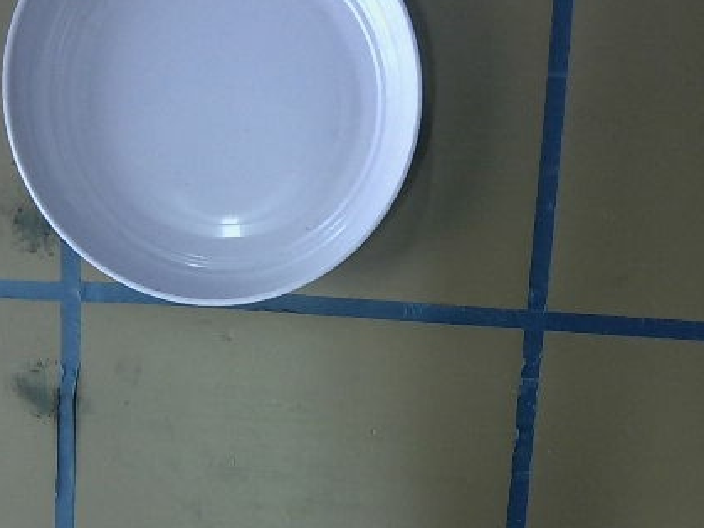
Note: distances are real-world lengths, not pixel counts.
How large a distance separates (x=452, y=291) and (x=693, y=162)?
13.4 centimetres

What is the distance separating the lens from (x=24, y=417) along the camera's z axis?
415mm

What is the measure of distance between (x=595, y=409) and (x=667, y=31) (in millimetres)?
190

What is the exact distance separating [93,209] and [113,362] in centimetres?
8.1

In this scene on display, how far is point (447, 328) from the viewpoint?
0.397m

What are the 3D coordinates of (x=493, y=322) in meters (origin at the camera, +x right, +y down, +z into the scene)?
(0.072, 0.030, 0.395)

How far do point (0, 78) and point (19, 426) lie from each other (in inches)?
7.15

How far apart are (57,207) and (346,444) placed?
0.188 meters

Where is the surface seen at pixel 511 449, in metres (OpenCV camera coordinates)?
(0.083, 0.097, 0.399)

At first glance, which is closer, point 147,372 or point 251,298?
point 251,298

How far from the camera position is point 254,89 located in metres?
0.394

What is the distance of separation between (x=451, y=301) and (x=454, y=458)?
0.271ft

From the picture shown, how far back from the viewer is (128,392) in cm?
41.1

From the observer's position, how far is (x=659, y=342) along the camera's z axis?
390mm

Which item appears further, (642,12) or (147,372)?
(147,372)

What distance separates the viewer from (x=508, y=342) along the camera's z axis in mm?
395

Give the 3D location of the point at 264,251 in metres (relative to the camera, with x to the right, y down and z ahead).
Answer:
(-0.044, -0.006, 0.394)

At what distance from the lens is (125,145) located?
399 mm

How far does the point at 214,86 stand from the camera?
1.295 feet

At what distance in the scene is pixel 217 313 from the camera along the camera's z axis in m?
0.405
